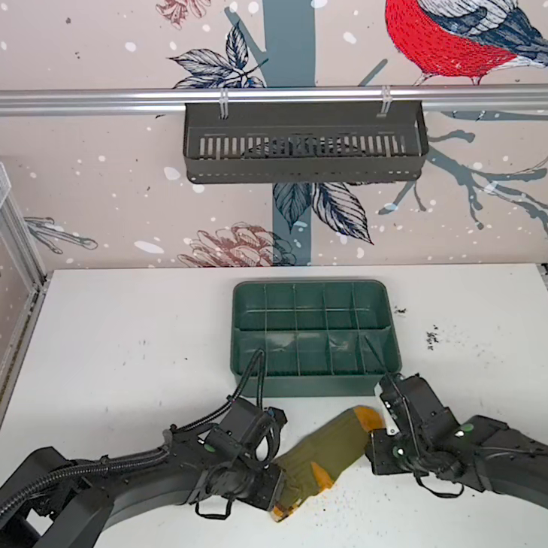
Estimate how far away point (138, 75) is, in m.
0.924
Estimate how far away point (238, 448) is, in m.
0.711
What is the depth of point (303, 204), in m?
1.149
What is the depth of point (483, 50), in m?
0.907
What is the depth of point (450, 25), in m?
0.885
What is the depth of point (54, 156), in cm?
104.9
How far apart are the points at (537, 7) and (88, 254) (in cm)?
97.0
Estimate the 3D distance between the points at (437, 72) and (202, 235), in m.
0.563
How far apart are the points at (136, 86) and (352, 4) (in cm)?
38.2
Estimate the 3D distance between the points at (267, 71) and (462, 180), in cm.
45.0
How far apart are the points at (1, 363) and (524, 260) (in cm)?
116.4
